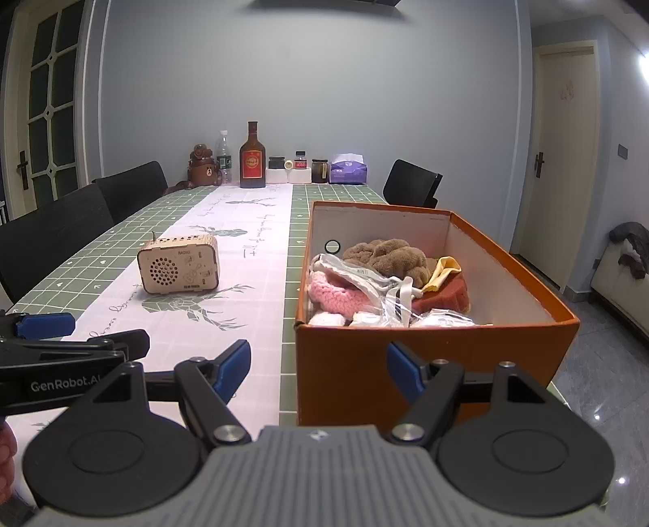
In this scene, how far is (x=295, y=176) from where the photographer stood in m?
1.158

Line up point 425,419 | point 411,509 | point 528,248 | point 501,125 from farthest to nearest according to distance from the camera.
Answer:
1. point 528,248
2. point 501,125
3. point 425,419
4. point 411,509

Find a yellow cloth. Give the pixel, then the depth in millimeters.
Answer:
[444, 272], 339 millimeters

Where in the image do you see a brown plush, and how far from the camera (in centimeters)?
(385,258), 34.2 centimeters

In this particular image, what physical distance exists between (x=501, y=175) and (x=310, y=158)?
960 millimetres

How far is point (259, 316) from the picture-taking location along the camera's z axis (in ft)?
1.192

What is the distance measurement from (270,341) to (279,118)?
1.079 m

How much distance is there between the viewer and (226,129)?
1125 millimetres

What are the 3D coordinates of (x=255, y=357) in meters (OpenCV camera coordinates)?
(-0.065, 0.086, 0.298)

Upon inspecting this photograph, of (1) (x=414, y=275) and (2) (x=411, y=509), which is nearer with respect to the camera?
(2) (x=411, y=509)

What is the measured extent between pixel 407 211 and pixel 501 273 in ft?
0.582

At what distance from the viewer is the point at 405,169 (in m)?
0.985

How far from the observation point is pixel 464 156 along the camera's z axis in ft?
4.081

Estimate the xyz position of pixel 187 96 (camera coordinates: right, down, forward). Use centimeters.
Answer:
(-56.1, -74.7, 104.1)

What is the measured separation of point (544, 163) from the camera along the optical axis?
2028 mm

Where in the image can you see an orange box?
[430, 357]

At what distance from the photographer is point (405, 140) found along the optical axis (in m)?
1.204

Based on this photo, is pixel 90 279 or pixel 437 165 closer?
pixel 90 279

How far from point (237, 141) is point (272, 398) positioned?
3.800 ft

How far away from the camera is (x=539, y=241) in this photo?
2.185 meters
